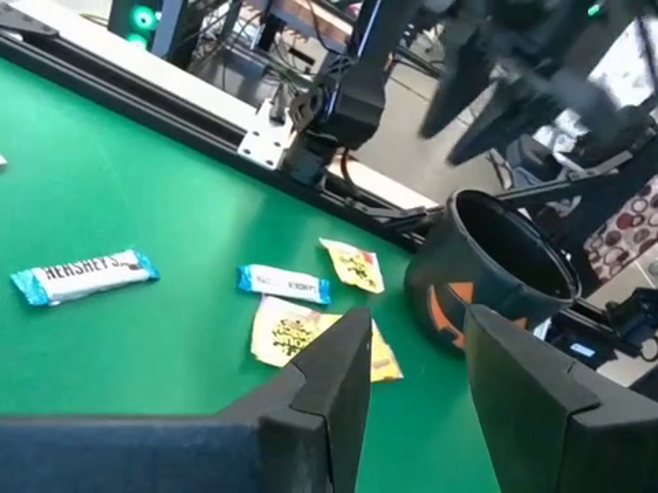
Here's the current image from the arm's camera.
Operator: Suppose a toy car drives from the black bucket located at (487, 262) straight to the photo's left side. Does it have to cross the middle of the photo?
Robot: yes
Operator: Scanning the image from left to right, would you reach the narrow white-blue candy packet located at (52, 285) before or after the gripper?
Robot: before
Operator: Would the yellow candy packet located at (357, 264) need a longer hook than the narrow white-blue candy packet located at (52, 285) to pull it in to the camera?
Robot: yes
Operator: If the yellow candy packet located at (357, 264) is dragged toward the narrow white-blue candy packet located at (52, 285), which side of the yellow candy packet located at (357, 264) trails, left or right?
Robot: right
